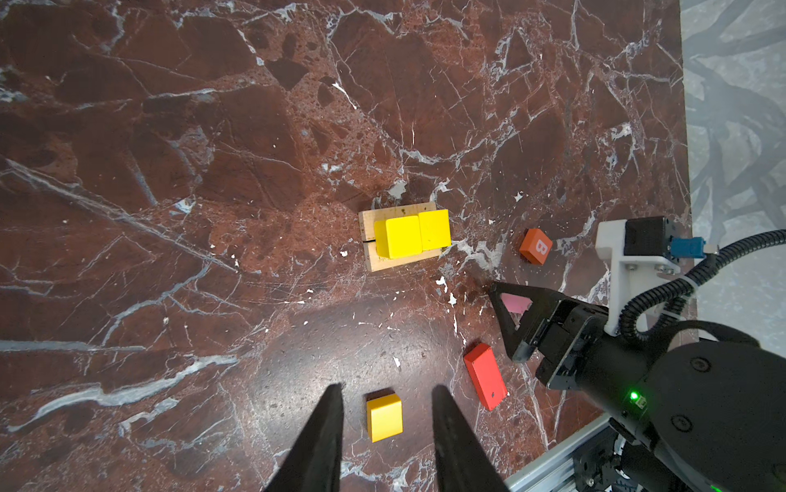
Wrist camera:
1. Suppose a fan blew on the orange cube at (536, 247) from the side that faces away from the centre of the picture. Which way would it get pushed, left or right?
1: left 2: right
1
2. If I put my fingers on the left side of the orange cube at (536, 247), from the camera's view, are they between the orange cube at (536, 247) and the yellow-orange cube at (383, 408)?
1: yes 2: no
1
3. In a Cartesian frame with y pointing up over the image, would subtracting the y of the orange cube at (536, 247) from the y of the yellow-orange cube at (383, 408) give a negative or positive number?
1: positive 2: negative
2
